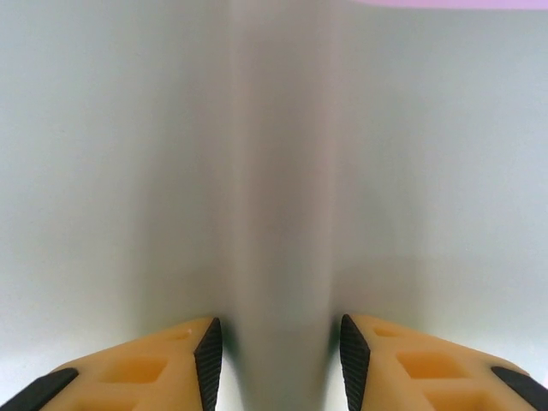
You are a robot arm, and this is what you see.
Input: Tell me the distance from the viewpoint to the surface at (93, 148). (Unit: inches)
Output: 3.3 in
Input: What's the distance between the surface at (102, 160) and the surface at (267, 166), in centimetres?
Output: 4.1 cm
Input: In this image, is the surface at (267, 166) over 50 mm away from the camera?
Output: Yes
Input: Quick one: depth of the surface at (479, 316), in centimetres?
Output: 9.4 cm
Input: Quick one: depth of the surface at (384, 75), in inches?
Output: 3.1 in
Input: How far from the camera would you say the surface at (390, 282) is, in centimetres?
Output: 9.1 cm
